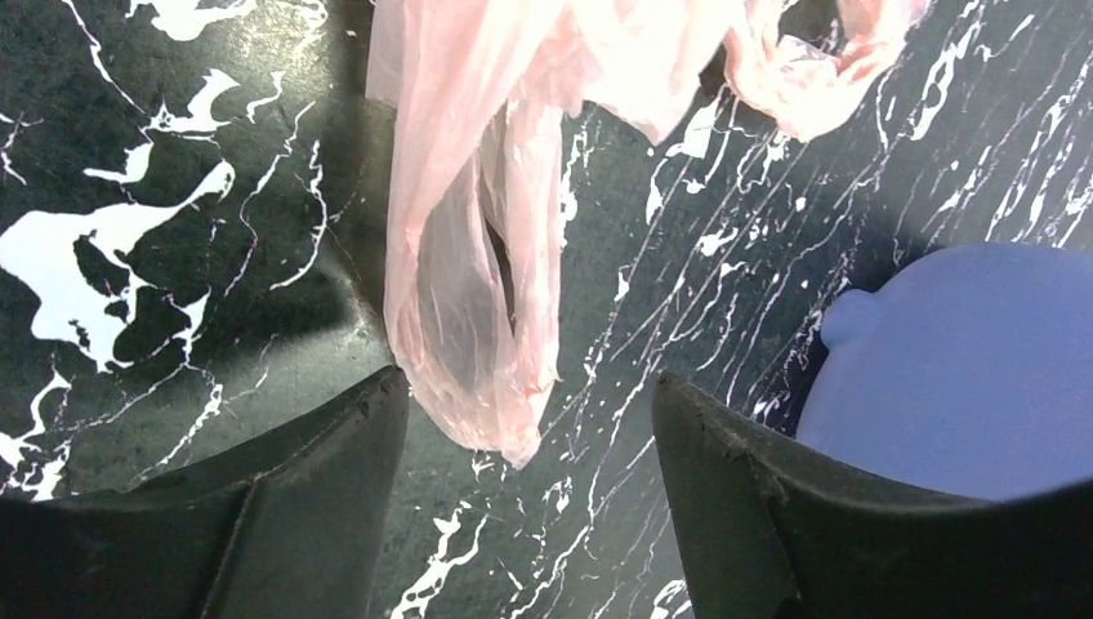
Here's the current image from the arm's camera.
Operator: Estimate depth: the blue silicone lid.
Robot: 239 millimeters
